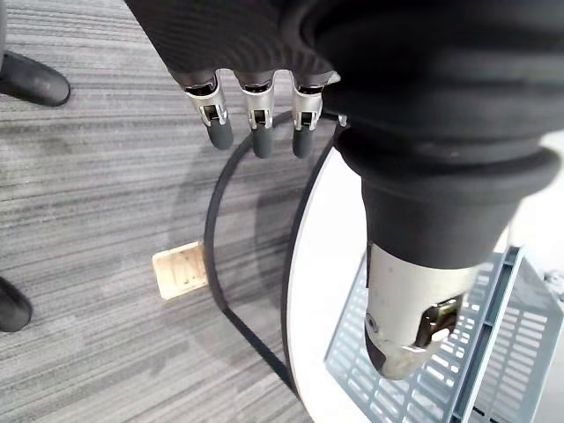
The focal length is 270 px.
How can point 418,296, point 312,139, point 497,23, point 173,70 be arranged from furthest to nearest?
point 312,139
point 173,70
point 418,296
point 497,23

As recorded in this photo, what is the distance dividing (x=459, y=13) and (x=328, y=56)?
1.19 inches

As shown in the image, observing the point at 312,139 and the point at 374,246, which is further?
the point at 312,139

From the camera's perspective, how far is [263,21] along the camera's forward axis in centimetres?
7.0

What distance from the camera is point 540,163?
0.180 ft

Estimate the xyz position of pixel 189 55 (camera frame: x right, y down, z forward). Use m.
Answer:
(-0.034, -0.056, 0.091)

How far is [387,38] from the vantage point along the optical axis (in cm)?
4.8

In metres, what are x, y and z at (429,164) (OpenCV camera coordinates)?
(0.028, -0.011, 0.054)

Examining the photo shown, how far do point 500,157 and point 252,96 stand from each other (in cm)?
12.5

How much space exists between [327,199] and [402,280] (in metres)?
0.151

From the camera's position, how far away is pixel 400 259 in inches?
2.79

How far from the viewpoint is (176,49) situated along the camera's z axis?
0.292ft

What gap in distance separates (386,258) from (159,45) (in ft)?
0.331

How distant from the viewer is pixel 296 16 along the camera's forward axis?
0.210 ft

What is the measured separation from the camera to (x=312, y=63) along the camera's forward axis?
8.9 centimetres

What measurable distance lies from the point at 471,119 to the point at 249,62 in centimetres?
7.3

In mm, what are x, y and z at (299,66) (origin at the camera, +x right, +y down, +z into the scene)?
(3, -53, 92)

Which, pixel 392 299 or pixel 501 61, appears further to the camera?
pixel 392 299

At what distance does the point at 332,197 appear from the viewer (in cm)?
22.3

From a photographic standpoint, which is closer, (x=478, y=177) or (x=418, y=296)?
(x=478, y=177)

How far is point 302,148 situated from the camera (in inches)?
7.18

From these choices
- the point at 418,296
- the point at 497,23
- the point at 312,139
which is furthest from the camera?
the point at 312,139

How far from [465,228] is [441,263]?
11 millimetres
